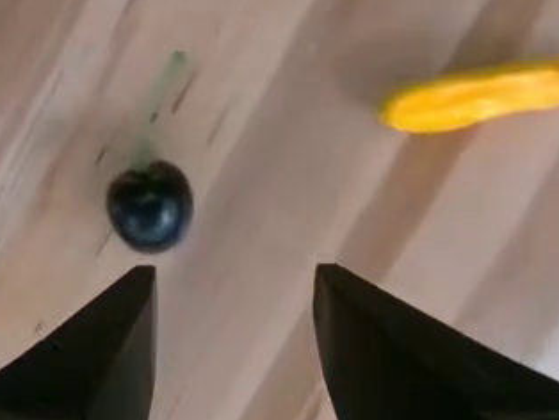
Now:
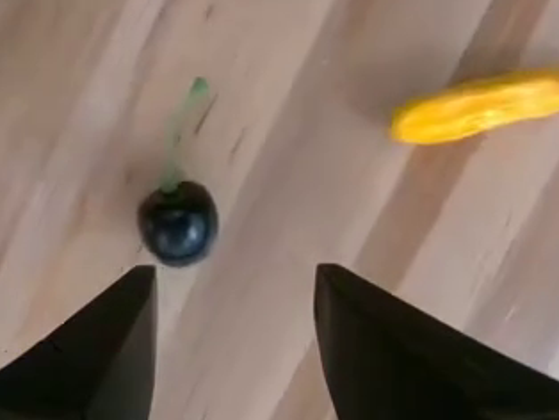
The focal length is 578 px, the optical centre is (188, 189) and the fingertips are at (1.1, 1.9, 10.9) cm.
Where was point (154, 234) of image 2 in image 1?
[123, 217]
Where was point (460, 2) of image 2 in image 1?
out of view
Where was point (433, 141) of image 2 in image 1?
[426, 130]
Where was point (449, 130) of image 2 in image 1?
[444, 119]
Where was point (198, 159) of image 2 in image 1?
[175, 138]
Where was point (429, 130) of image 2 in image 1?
[423, 118]
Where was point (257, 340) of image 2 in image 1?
[231, 332]
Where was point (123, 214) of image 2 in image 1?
[92, 194]
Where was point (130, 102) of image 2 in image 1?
[105, 74]
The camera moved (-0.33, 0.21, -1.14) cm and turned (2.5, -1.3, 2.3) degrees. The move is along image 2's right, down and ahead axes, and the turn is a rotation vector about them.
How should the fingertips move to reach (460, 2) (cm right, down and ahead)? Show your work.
In image 1: out of view, so can't triangulate
Estimated depth ≈ 17.4 cm
Right of the camera = (x - centre x) · depth / focal length = (460 - 188) · 17.4 / 578 = 8.2 cm
Down from the camera = (y - centre y) · depth / focal length = (2 - 189) · 17.4 / 578 = -5.6 cm
Offset = (right, down, depth) - fingertips = (8.2, -5.6, 17.4) - (1.1, 1.9, 10.9) = (7.1, -7.5, 6.5) cm
Between the fingers? no
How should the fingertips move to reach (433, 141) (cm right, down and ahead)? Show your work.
In image 1: (426, 130)
Lens distortion: small
Without the rotation = (426, 130) rotated by (-2.5, 1.3, -2.3) degrees = (438, 145)
Parallax in x = 438 - 433 = 5 px, too small to triangulate
Estimated depth ≈ 17.1 cm
Right of the camera = (x - centre x) · depth / focal length = (433 - 188) · 17.1 / 578 = 7.2 cm
Down from the camera = (y - centre y) · depth / focal length = (141 - 189) · 17.1 / 578 = -1.4 cm
Offset = (right, down, depth) - fingertips = (7.2, -1.4, 17.1) - (1.1, 1.9, 10.9) = (6.1, -3.3, 6.2) cm
Between the fingers? no
